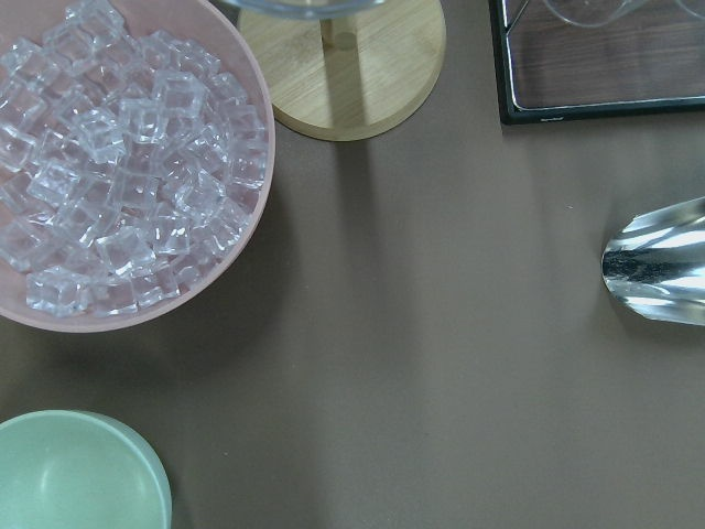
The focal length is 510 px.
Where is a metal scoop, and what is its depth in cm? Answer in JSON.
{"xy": [655, 276], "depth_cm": 34.6}
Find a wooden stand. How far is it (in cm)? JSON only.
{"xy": [342, 66], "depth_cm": 36.4}
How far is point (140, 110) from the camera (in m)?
0.31
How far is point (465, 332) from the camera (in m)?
0.36
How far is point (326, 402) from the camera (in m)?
0.36
